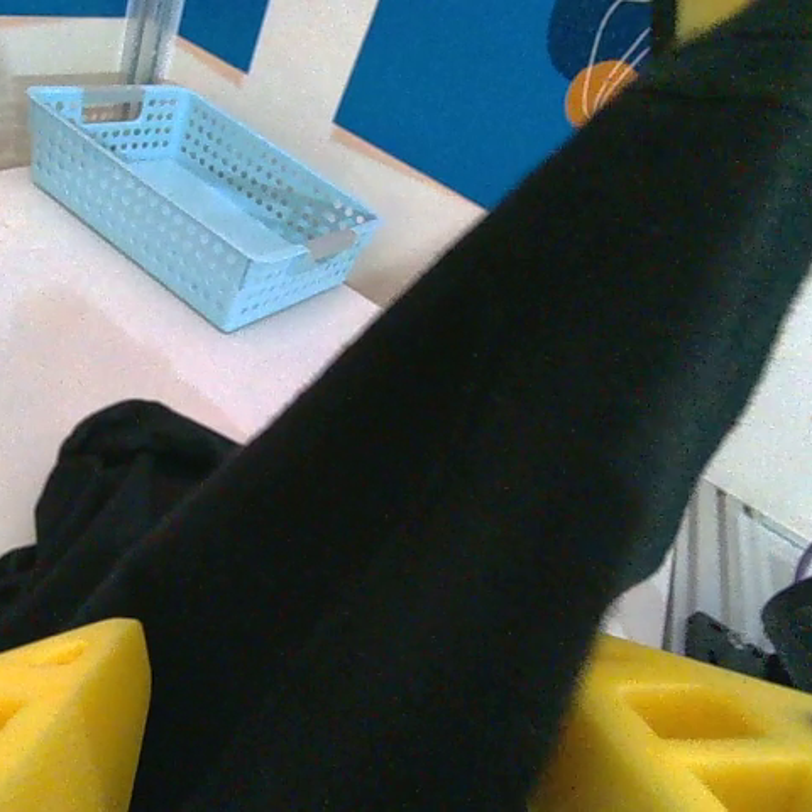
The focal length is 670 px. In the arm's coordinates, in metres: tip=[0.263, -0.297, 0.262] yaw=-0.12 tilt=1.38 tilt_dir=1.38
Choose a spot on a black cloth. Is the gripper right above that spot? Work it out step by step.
Black cloth: pixel (609, 320)
Going straight down, the gripper lands at: (326, 652)
Offset right in the picture ≈ 0.008 m
Offset up in the picture ≈ 0.002 m
Picture right, in the arm's axes = (cos(yaw), sin(yaw)) = (cos(-0.12), sin(-0.12)) = (0.993, -0.120)
Picture up, in the arm's axes = (-sin(yaw), cos(yaw)) = (0.120, 0.993)
Move = offset right * picture right + offset up * picture up = 0.008 * (0.993, -0.120) + 0.002 * (0.120, 0.993) = (0.008, 0.001) m
New position = tip + move = (0.263, -0.297) + (0.008, 0.001) = (0.271, -0.296) m
Distance to move = sqrt(0.008^2 + 0.001^2) = 0.008 m
Lined up (within 0.02 m)? 0.008 < 0.02, so yes
